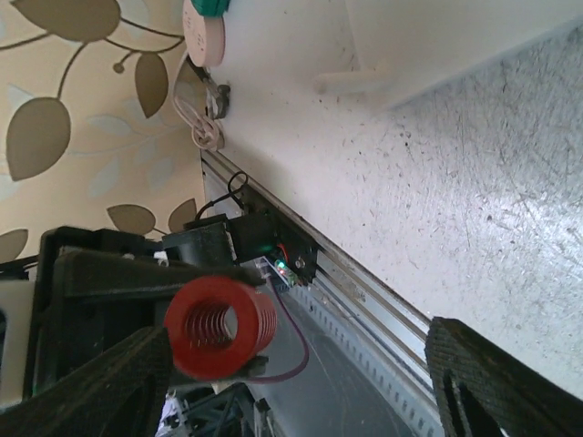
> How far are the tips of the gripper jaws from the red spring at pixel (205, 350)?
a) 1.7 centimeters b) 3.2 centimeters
b
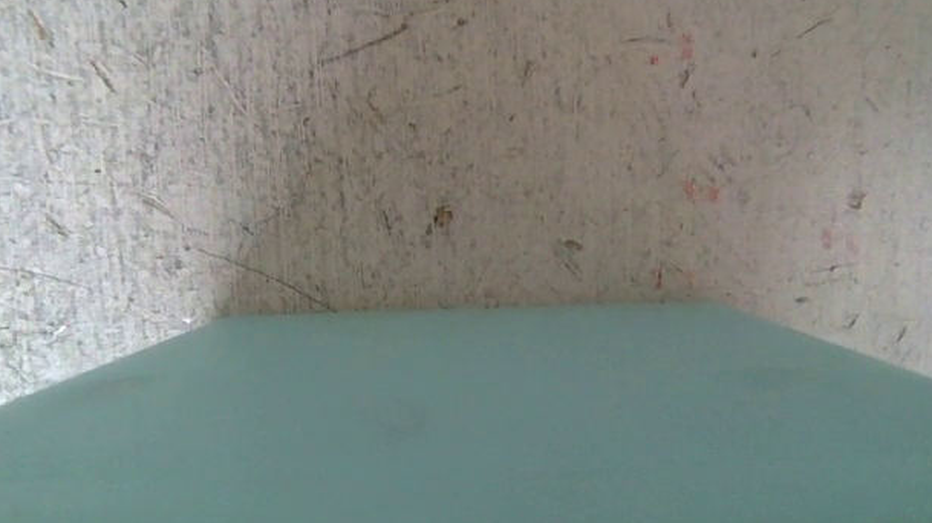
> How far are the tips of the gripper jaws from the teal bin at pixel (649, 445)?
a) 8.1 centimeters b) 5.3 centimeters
b
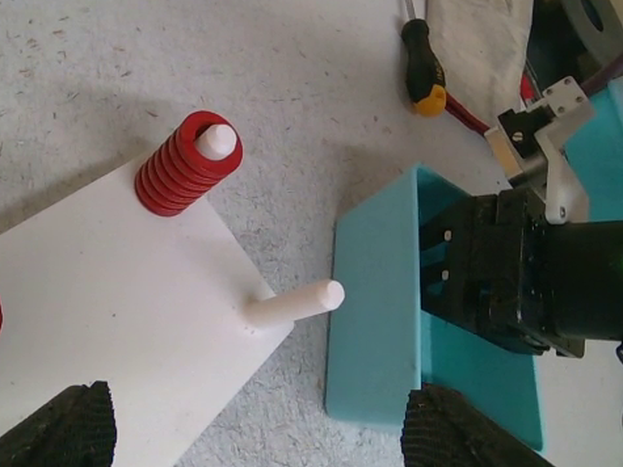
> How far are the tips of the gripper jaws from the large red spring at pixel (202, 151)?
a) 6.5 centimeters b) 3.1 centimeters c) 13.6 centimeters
c
